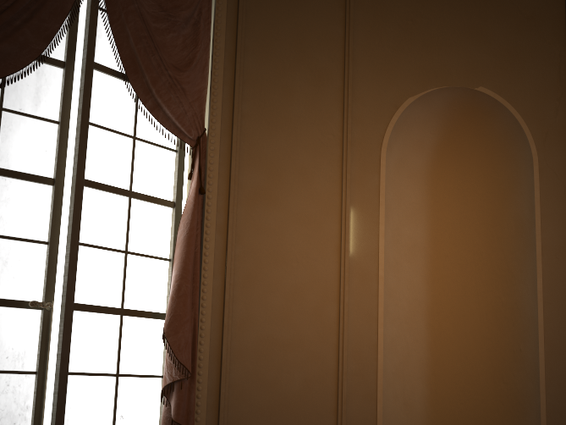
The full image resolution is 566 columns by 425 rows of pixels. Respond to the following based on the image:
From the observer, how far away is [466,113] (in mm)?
4754

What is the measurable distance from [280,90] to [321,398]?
1760mm

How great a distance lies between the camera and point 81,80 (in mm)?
3965

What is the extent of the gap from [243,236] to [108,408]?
1117mm

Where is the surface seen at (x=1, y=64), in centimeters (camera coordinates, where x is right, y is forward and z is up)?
(-128, 363, 67)

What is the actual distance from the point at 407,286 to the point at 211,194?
1404 mm

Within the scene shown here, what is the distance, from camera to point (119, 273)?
155 inches

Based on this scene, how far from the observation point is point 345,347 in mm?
4113

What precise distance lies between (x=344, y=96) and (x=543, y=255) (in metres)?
1.50

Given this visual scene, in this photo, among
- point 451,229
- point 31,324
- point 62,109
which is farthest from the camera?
point 451,229

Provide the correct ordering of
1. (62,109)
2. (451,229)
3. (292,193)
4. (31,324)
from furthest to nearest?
(451,229) → (292,193) → (62,109) → (31,324)

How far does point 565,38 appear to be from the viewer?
15.0ft

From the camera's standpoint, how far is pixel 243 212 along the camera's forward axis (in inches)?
163

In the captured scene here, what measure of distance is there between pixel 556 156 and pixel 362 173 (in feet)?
3.86

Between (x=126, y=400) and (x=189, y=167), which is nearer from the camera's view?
(x=126, y=400)

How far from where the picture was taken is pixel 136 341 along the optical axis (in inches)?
156

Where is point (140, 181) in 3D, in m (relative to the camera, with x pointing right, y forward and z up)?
(-0.76, 4.12, 0.16)

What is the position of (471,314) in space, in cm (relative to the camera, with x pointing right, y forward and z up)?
(119, 465, -64)

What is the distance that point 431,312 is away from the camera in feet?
15.3

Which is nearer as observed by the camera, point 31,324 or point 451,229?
point 31,324

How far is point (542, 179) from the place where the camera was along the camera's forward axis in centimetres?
438

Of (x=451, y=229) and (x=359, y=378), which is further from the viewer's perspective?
(x=451, y=229)

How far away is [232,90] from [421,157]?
4.45 feet
